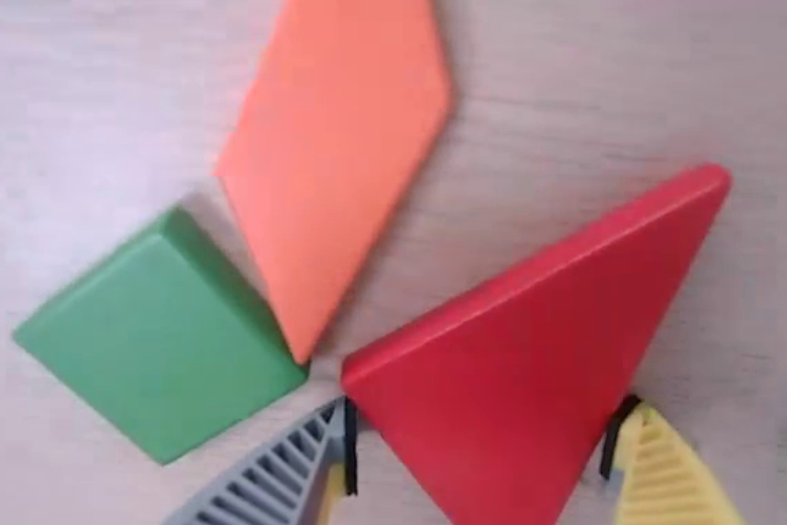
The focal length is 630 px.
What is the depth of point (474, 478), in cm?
12.3
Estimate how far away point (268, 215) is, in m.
0.10
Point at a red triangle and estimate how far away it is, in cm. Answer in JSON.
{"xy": [527, 372], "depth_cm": 11.0}
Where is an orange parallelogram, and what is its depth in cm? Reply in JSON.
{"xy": [332, 153], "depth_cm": 9.3}
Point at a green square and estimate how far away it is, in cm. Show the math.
Position in the image: (156, 339)
Edges: (98, 265), (223, 430)
Apparent size = √((223 - 98)² + (430 - 265)²) = 207 px
Physical size ≈ 3.5 cm
Depth = focal length × physical size / apparent size = 630 × 3.5 / 207 = 10.7 cm
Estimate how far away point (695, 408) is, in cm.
11.7
